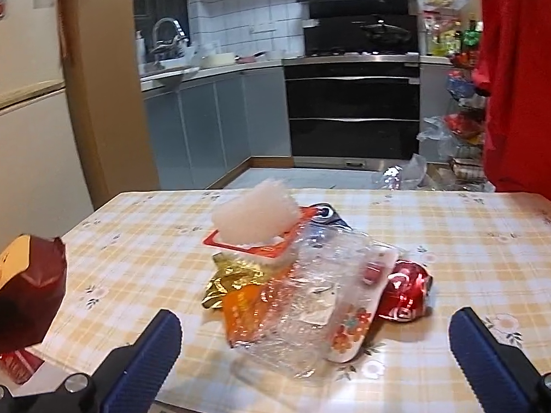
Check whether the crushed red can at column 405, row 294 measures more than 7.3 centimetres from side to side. nope
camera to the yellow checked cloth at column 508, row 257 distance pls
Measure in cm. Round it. approximately 50 centimetres
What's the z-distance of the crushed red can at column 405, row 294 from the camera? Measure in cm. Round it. approximately 39 centimetres
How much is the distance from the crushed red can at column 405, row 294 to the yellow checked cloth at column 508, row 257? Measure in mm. approximately 245 millimetres
